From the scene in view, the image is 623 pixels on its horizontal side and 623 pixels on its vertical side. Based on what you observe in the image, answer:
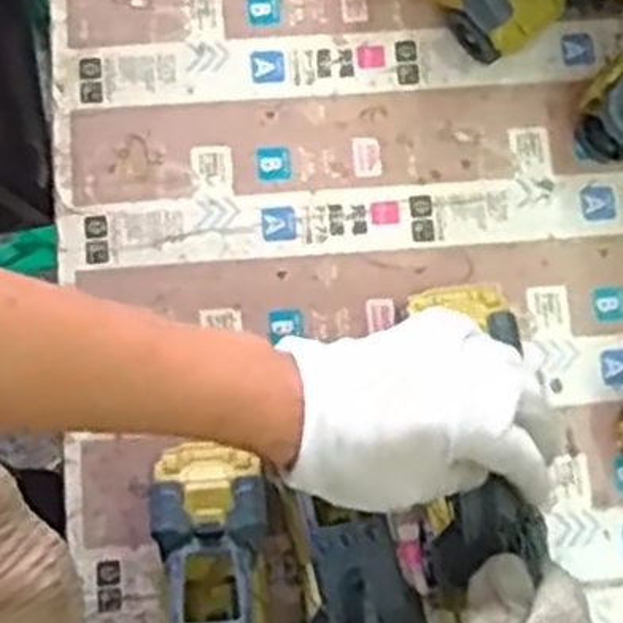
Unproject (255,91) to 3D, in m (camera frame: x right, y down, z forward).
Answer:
(-0.033, -0.129, 0.616)

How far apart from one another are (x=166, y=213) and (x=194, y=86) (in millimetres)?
77

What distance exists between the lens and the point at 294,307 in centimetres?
61.8

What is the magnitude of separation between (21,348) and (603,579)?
36.7cm

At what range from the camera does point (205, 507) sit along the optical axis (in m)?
0.545

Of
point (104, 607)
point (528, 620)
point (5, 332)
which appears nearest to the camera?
point (5, 332)

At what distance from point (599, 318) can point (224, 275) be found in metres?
0.218

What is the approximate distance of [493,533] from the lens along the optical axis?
53.3cm

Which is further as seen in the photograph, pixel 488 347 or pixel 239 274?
pixel 239 274

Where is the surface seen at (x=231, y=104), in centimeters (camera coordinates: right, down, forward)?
(-4.7, -12.2, 61.6)

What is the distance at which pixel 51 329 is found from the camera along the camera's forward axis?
0.405 m

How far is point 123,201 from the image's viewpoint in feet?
2.003

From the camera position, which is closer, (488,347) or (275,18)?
(488,347)

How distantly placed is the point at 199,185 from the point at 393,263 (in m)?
0.121

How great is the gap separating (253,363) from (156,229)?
184 mm

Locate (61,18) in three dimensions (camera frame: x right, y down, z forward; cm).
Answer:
(-14.8, -17.3, 61.1)

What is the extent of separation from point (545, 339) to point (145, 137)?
0.850ft

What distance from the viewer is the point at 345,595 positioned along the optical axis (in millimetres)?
530

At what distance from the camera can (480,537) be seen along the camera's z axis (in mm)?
536

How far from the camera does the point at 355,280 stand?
0.618 metres

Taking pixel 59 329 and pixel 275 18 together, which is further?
pixel 275 18

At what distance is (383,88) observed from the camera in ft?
2.038

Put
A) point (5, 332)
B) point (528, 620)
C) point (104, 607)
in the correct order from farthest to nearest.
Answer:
point (104, 607) > point (528, 620) > point (5, 332)
